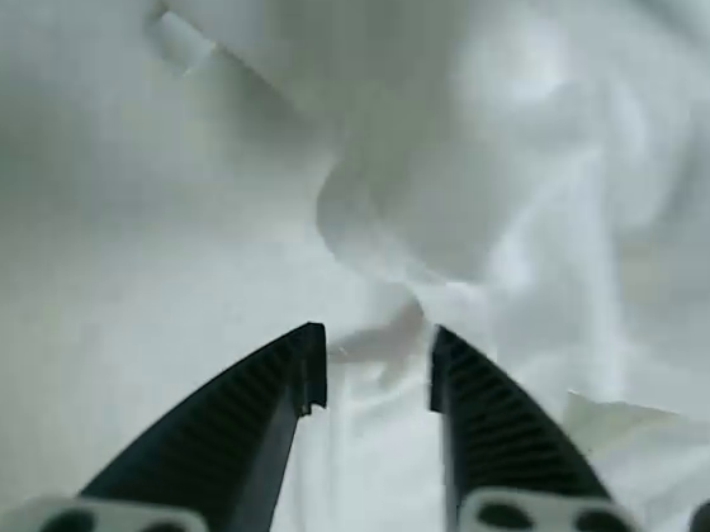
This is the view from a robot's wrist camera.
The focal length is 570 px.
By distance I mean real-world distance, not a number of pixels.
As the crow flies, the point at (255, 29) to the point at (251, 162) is 0.035 meters.
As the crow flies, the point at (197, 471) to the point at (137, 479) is 0.008 meters.
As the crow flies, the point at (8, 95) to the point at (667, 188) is 0.194 meters.
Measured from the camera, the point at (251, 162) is 0.162 meters away.
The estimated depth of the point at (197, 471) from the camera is 0.087 meters.
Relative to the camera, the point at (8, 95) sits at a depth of 0.150 meters.
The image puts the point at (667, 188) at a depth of 0.182 meters.
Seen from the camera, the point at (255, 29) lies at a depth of 0.154 meters.
